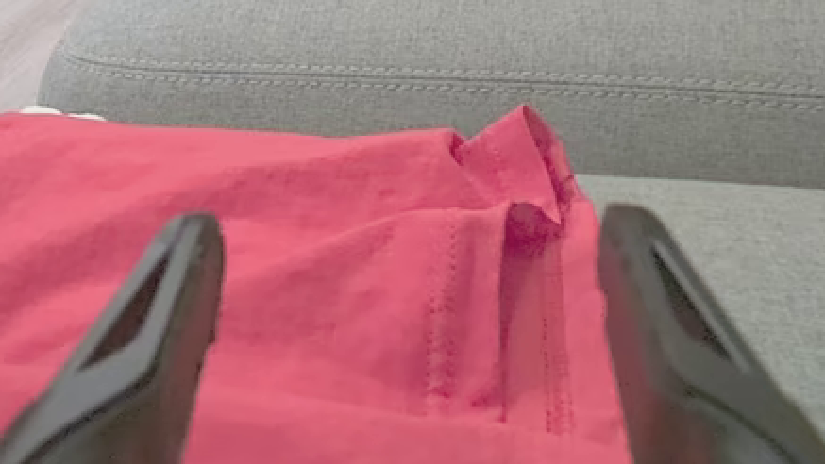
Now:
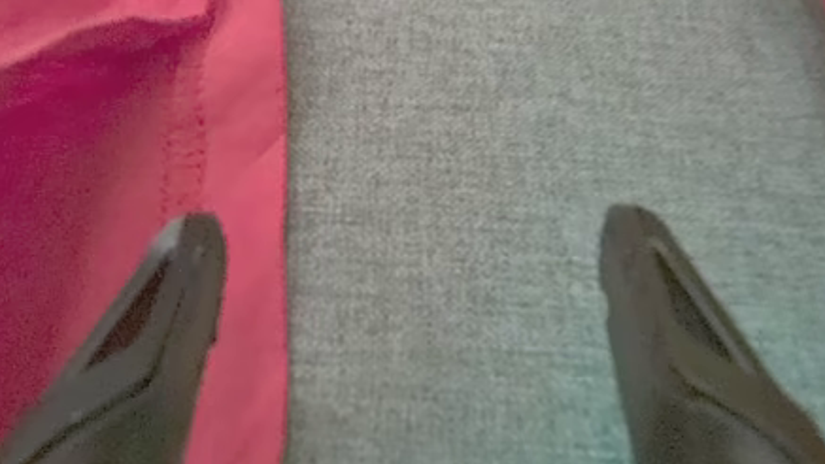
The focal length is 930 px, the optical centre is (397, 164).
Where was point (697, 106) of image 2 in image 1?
out of view
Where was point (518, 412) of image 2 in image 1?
out of view
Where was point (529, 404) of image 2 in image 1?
out of view
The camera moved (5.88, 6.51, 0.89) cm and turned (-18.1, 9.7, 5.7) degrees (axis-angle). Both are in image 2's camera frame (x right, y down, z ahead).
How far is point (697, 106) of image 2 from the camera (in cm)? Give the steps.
In image 1: out of view, so can't triangulate
Estimated depth ≈ 13.9 cm
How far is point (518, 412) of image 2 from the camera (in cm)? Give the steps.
In image 1: out of view, so can't triangulate
Estimated depth ≈ 11.1 cm
